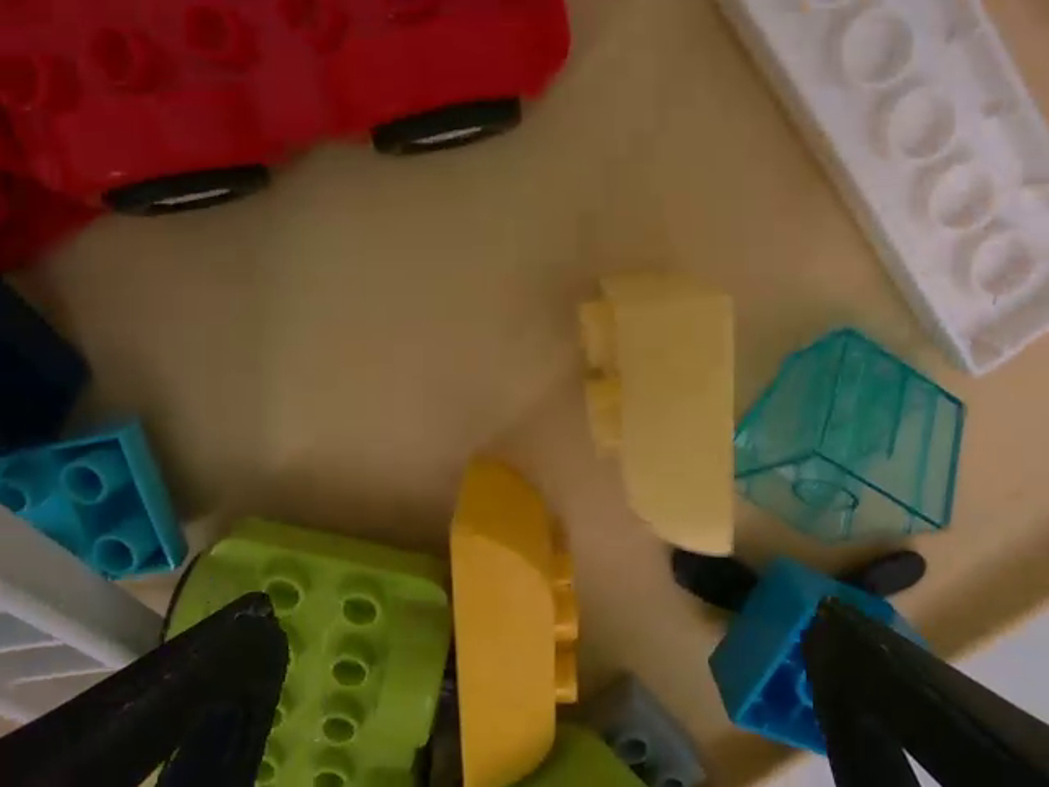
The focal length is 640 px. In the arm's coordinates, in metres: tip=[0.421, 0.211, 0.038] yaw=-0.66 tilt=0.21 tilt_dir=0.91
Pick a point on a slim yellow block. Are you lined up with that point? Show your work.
Slim yellow block: pixel (658, 332)
Spot straight below the gripper: (541, 529)
Error right in the picture ≈ 0.020 m
Error up in the picture ≈ 0.041 m
Picture right, in the arm's axes = (cos(yaw), sin(yaw)) = (cos(-0.66), sin(-0.66)) = (0.790, -0.613)
Picture up, in the arm's axes = (-sin(yaw), cos(yaw)) = (0.613, 0.790)
Move = error right × picture right + error up × picture up = 0.020 × (0.790, -0.613) + 0.041 × (0.613, 0.790) = (0.041, 0.020) m
New position = tip + move = (0.421, 0.211) + (0.041, 0.020) = (0.462, 0.231) m
Distance to move = √(0.041² + 0.020²) = 0.046 m
Lined up (within 0.02 m)? 0.046 ≥ 0.02, so no
